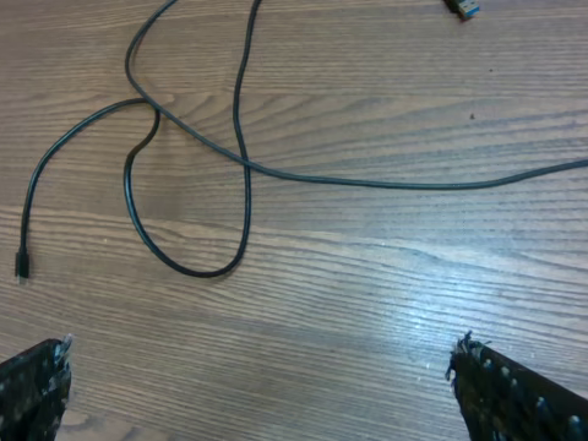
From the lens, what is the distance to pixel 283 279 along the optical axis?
302 millimetres

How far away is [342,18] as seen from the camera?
1.183ft

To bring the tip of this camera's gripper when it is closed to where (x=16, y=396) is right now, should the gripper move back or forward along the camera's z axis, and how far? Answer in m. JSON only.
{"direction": "back", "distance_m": 0.021}

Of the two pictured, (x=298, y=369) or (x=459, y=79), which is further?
(x=459, y=79)

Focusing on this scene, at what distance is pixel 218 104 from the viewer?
355 millimetres

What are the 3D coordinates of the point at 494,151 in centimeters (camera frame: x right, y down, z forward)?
(14.9, -5.2, 30.6)

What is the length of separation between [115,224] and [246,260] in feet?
0.41

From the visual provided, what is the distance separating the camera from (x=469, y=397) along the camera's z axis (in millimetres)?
93

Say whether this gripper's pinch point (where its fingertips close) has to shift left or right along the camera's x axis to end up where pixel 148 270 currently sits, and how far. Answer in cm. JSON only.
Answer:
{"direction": "left", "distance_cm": 11.2}

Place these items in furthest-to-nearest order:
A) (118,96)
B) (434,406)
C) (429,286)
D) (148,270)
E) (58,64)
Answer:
(58,64) → (118,96) → (148,270) → (429,286) → (434,406)

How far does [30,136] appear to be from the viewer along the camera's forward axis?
1.241 feet

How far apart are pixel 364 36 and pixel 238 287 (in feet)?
0.79

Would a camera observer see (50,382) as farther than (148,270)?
No

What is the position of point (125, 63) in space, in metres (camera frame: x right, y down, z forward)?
(-0.167, -0.156, 0.381)

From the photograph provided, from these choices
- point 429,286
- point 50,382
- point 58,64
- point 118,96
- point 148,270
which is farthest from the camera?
point 58,64

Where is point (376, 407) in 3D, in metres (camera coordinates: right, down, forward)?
(0.055, 0.125, 0.269)

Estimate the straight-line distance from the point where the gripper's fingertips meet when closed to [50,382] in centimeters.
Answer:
4.9

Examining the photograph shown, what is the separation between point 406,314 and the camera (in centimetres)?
28.3

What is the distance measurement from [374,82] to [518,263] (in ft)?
0.58

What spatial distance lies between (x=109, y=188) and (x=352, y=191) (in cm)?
21.4

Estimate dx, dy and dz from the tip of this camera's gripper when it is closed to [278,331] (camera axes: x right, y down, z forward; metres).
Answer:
(-0.004, 0.047, 0.197)

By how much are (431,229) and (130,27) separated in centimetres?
35.4

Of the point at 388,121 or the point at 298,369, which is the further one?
the point at 388,121

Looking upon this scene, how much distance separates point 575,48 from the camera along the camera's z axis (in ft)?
1.05

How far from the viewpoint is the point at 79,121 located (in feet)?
1.23

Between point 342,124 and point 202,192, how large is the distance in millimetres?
129

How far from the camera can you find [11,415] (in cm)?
7.3
